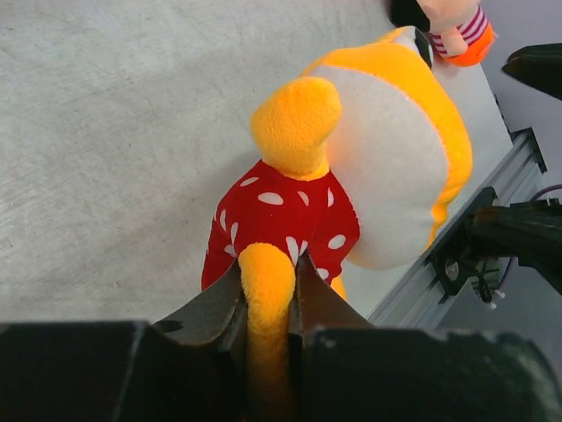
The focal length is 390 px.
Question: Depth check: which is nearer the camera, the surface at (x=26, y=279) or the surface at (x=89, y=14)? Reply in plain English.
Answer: Should be the surface at (x=26, y=279).

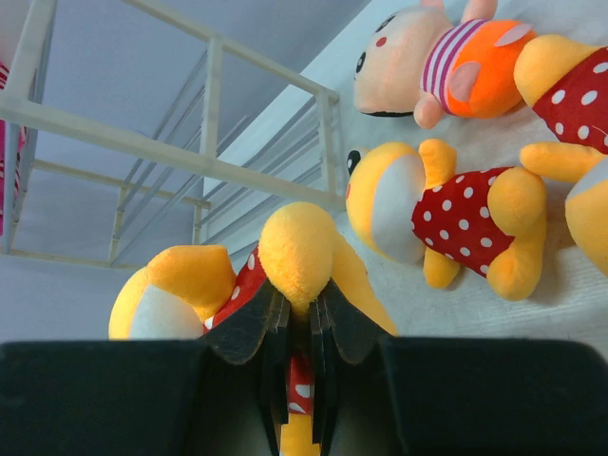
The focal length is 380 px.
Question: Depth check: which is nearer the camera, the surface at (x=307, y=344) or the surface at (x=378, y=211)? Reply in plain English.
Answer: Should be the surface at (x=307, y=344).

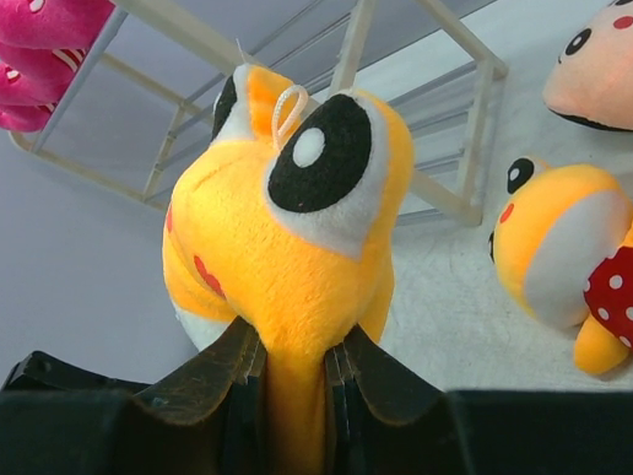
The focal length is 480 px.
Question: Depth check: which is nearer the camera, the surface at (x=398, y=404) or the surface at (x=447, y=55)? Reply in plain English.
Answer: Should be the surface at (x=398, y=404).

